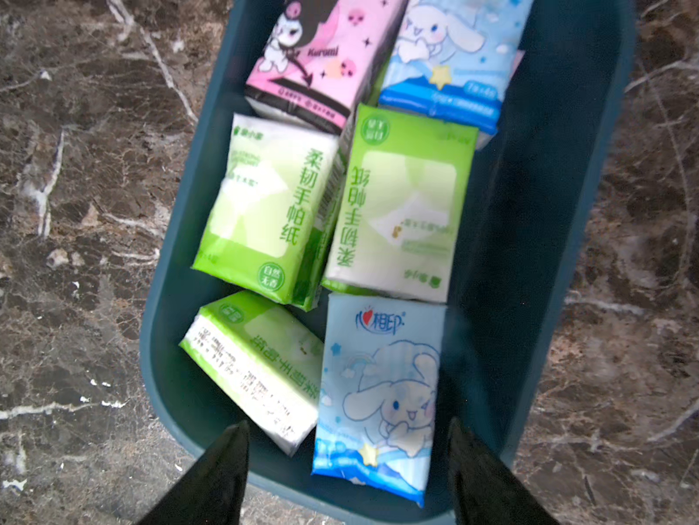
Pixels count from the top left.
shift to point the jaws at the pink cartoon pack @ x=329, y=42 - 0.8 cm left, 11.3 cm up
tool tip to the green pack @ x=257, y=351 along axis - 4.6 cm
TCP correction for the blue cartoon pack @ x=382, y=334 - 1.6 cm right, 0.6 cm up
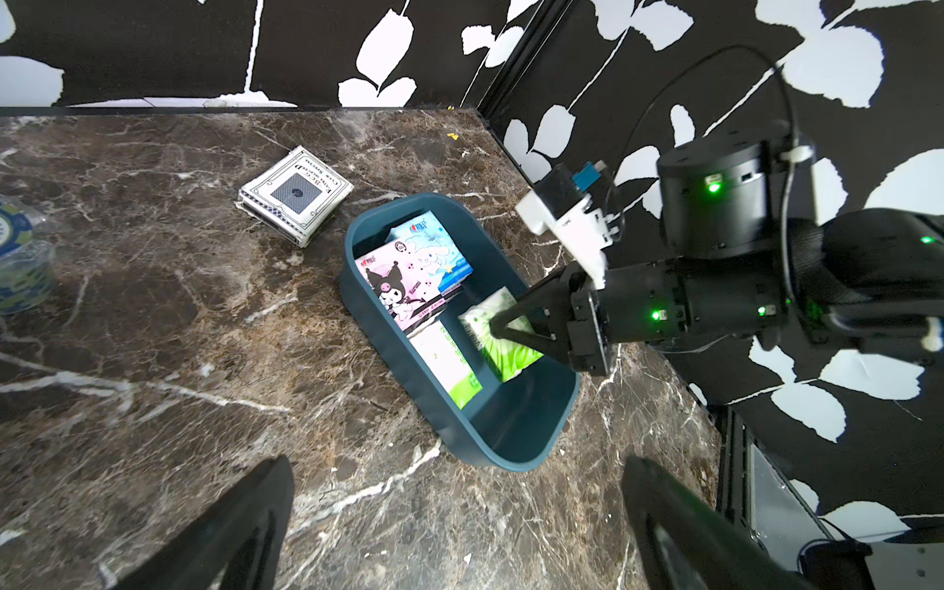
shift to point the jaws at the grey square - 15.9 cm left, 1.9 cm up
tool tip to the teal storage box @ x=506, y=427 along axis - 17.7 cm
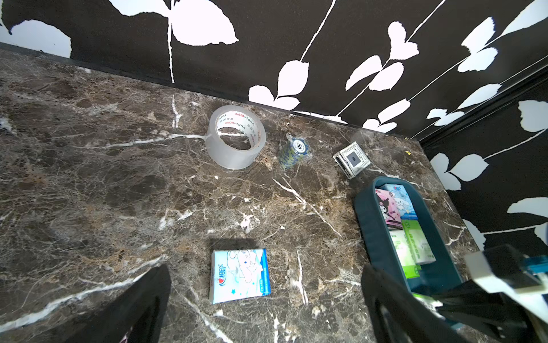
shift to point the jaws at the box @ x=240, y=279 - 3.6 cm left, 13.7 cm down
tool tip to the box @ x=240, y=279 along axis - 9.2 cm
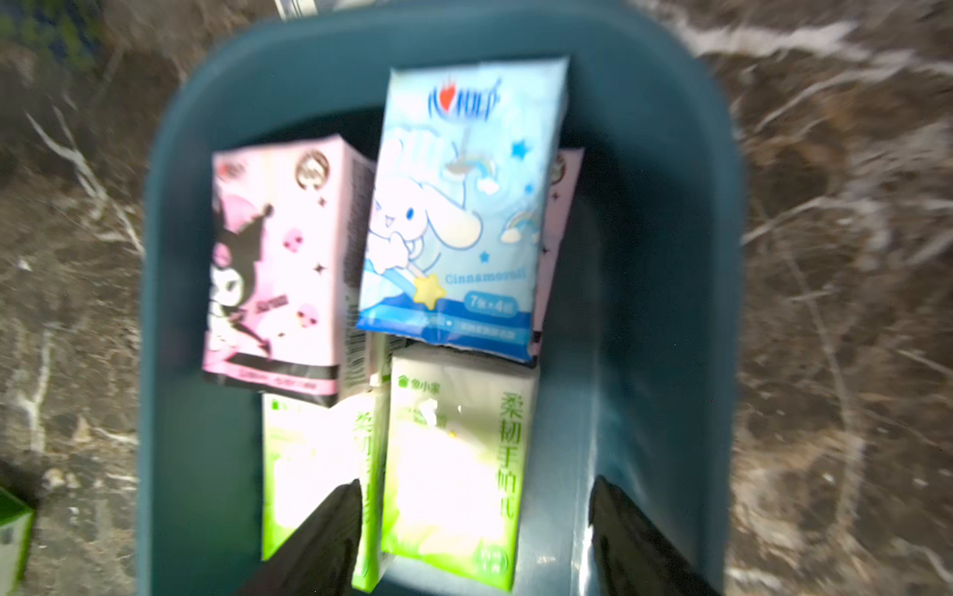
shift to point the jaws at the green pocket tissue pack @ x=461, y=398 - 0.4 cm left, 0.8 cm up
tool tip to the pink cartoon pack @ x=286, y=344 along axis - 2.2 cm
